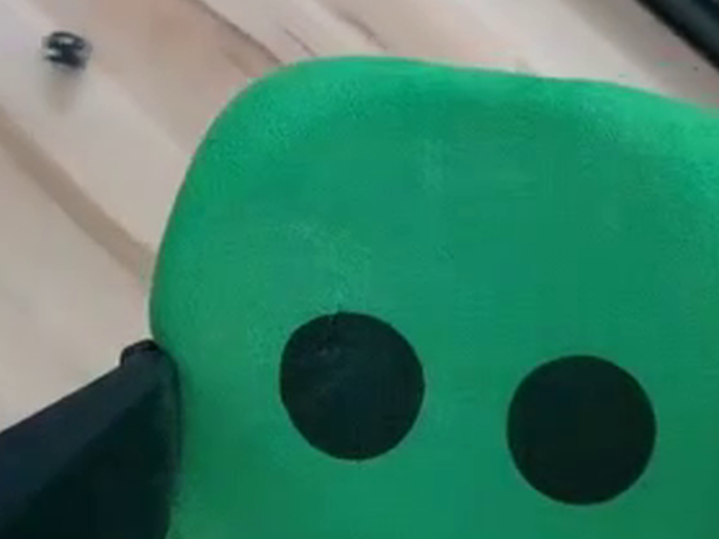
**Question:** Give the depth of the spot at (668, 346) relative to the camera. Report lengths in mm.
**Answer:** 92

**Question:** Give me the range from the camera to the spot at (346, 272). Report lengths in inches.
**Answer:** 3.9

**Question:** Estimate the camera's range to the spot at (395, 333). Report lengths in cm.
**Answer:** 9.8

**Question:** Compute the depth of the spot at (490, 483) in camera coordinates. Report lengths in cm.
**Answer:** 9.7

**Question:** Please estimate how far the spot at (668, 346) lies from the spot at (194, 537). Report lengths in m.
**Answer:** 0.061

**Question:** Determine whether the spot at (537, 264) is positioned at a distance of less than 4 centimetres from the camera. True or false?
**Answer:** false

